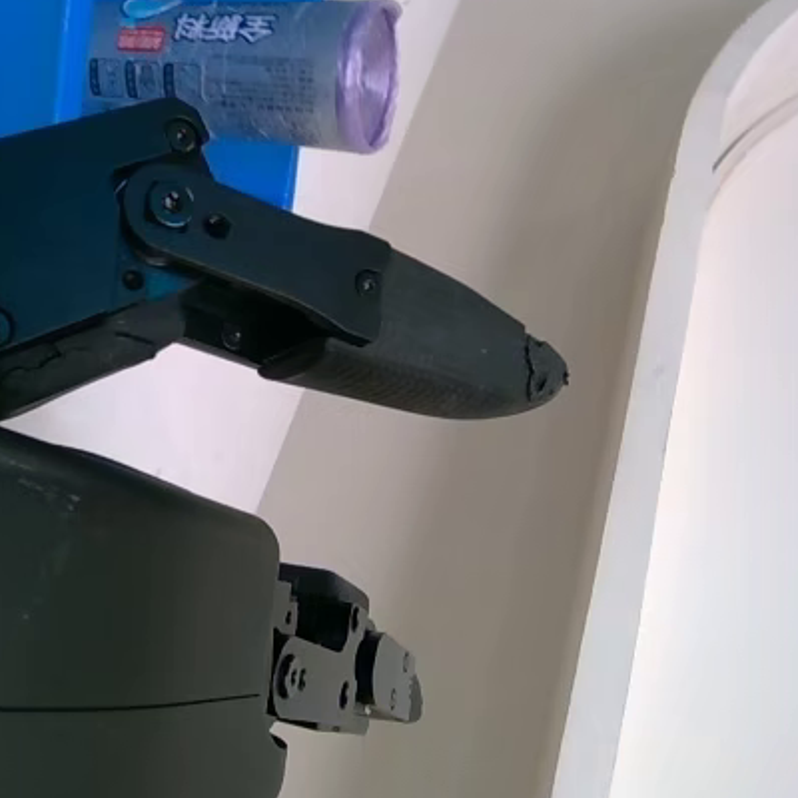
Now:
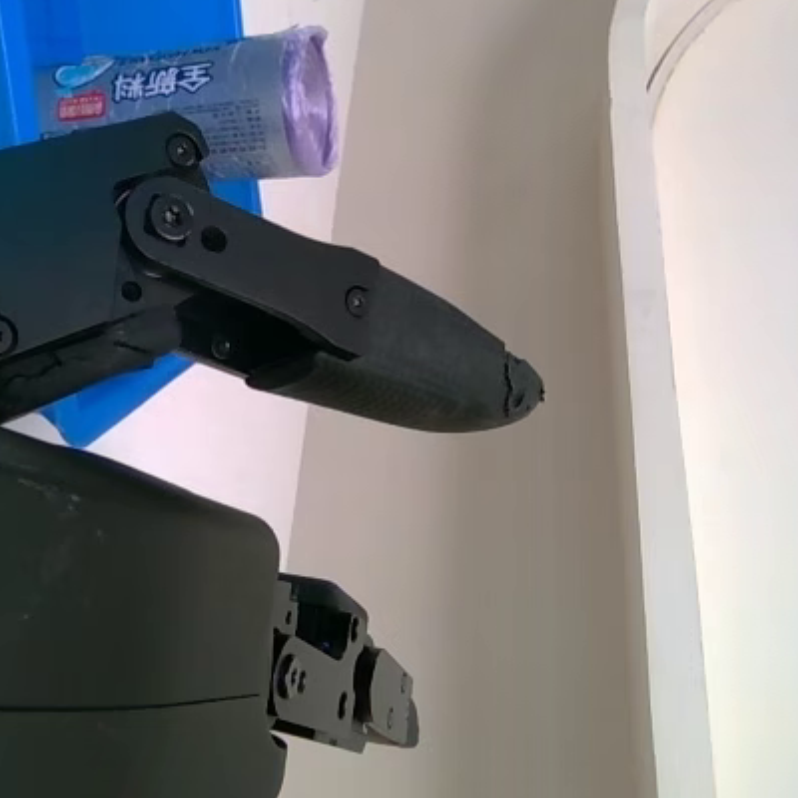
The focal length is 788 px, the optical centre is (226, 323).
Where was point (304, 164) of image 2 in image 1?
moved
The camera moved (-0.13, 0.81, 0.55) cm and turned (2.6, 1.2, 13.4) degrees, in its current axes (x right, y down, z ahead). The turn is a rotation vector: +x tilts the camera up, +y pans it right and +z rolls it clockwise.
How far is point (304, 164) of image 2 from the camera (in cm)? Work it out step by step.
Same point in image 1: it moved, so can't triangulate
Depth by eye: about 17.1 cm
